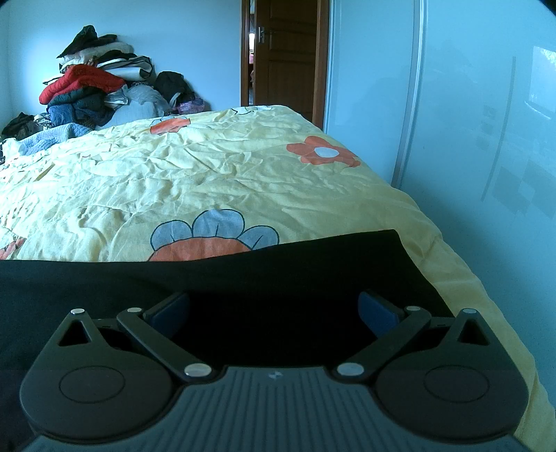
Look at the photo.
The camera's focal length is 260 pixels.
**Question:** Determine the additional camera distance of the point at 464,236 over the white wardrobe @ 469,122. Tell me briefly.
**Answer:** Looks like 6.5cm.

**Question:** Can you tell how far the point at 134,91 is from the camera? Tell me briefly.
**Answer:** Roughly 157.7cm from the viewpoint.

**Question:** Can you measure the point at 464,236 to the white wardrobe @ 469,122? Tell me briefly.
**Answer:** That's roughly 24.6cm.

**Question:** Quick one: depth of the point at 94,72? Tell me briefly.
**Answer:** The point at 94,72 sits about 124.7cm away.

